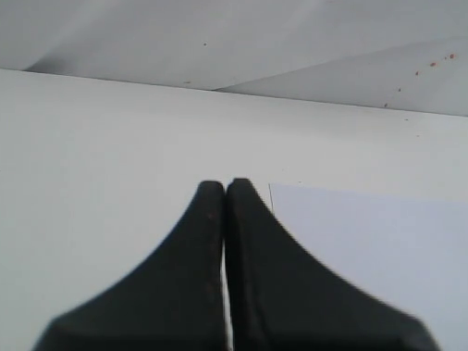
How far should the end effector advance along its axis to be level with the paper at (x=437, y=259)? 25.3 centimetres
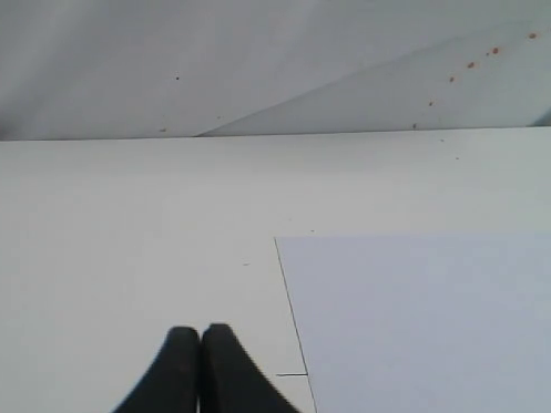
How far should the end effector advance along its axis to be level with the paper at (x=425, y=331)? 24.3 centimetres
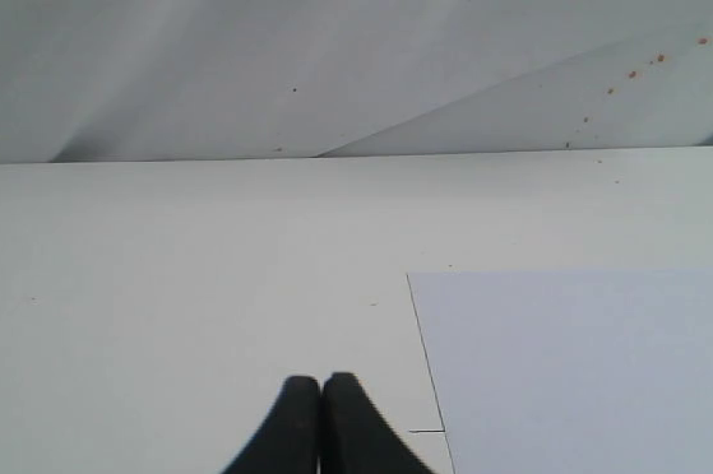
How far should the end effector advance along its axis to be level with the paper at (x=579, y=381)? 24.3 centimetres
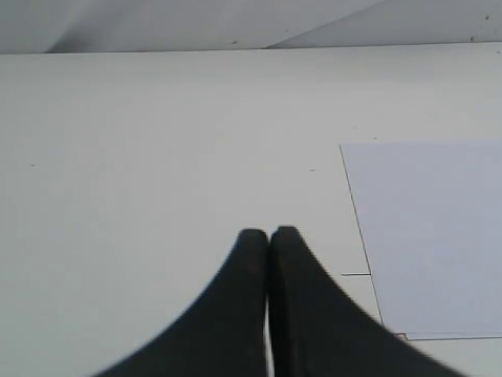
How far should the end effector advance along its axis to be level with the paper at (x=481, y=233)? 24.3 centimetres
